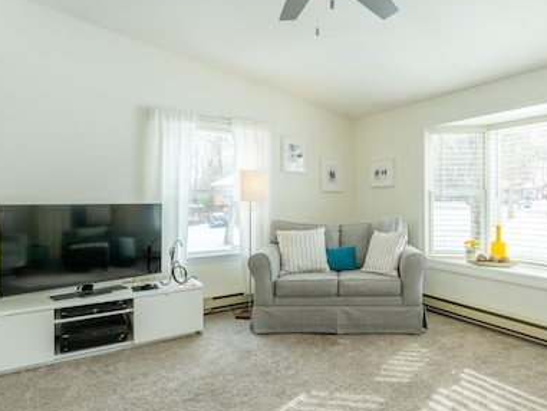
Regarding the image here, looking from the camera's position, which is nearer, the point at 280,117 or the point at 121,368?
the point at 121,368

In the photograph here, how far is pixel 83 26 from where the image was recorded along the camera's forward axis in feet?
12.2

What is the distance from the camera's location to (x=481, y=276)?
3377 mm

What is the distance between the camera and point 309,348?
10.2 ft

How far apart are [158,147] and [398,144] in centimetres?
259

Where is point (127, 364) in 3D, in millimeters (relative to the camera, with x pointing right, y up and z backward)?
(-1037, -1164, -3079)

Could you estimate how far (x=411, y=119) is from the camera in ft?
13.6

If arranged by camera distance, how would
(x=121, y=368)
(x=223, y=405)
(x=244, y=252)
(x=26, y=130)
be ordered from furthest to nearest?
(x=244, y=252) → (x=26, y=130) → (x=121, y=368) → (x=223, y=405)

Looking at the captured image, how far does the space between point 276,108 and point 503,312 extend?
10.6ft

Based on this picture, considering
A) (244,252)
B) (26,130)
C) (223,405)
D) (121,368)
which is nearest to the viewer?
(223,405)

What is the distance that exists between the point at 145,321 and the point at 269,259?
1.11 meters

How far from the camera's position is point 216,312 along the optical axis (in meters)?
4.26

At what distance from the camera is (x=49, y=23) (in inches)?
142

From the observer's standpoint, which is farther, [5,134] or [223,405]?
[5,134]

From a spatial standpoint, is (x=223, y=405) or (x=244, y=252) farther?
(x=244, y=252)

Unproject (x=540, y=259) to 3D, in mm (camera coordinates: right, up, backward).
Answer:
(2544, -516, -3293)

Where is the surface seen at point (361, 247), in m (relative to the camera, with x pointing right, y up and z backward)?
(0.97, -0.46, -4.06)

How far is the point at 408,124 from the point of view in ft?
13.8

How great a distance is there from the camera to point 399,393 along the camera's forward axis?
2323mm

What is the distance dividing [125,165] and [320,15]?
2285 mm

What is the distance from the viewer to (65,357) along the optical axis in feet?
10.4

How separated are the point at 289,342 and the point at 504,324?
1897 millimetres

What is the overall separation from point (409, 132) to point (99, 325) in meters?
3.51
